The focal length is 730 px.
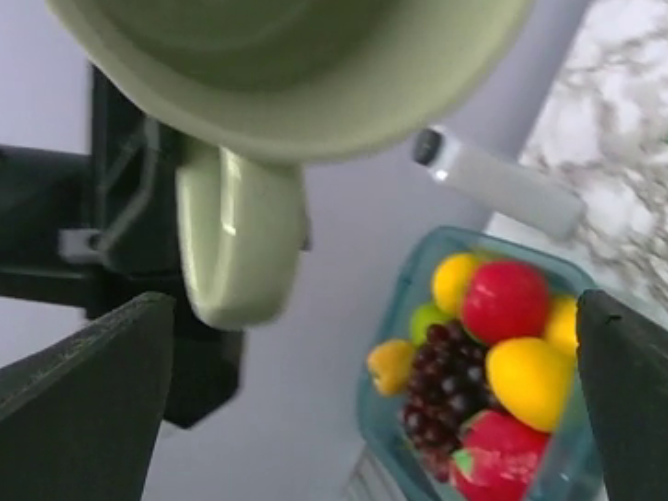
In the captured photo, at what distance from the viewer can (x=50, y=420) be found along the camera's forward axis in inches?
3.98

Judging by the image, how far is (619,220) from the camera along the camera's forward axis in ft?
2.163

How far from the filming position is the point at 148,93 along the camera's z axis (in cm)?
11.3

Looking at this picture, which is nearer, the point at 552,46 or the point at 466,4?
the point at 466,4

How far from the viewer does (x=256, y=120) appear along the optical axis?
0.415 feet

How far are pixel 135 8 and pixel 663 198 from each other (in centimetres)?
56.2

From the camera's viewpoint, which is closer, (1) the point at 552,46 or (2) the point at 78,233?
(2) the point at 78,233

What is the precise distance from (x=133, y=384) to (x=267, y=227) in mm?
36

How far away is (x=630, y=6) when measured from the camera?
2.485ft

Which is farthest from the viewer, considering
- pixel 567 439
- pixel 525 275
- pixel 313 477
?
pixel 313 477

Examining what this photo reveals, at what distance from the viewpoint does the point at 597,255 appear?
674mm

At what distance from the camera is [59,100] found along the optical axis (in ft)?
2.479

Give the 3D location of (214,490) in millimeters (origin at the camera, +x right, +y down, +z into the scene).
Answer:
(-145, 294, 920)

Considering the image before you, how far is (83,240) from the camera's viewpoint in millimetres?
239

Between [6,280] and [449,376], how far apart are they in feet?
1.459

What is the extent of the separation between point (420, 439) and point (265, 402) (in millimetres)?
270

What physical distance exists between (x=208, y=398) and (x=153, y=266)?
0.163 meters

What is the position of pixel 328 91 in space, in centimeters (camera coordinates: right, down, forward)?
(-0.1, -3.1, 14.2)

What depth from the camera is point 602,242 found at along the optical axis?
672mm

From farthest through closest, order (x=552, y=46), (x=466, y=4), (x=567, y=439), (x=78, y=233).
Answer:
1. (x=552, y=46)
2. (x=567, y=439)
3. (x=78, y=233)
4. (x=466, y=4)

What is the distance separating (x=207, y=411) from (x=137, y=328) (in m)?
0.259

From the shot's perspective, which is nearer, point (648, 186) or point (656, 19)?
point (648, 186)

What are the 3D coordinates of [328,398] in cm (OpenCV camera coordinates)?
(-0.5, 18.5, 92.4)
